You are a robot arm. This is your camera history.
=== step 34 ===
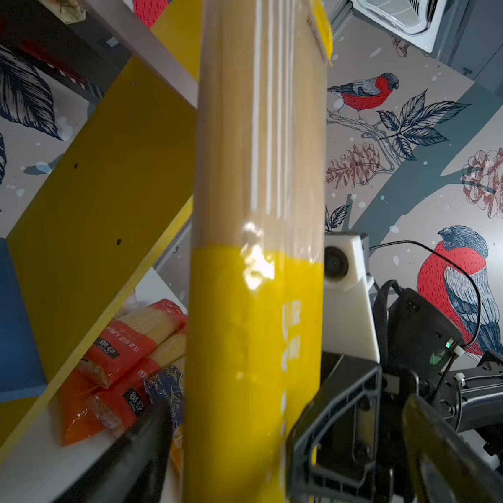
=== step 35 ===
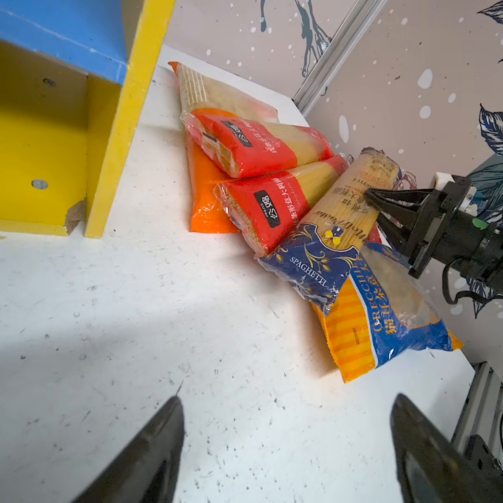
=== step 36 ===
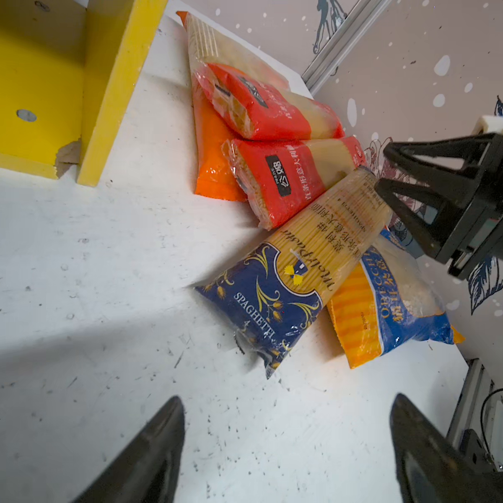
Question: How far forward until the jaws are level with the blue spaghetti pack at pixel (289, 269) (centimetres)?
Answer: 14.4

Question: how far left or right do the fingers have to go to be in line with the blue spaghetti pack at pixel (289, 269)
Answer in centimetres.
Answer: 0.6 right

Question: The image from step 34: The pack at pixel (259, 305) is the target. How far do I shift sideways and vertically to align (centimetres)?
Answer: 0.7 left / 3.7 up

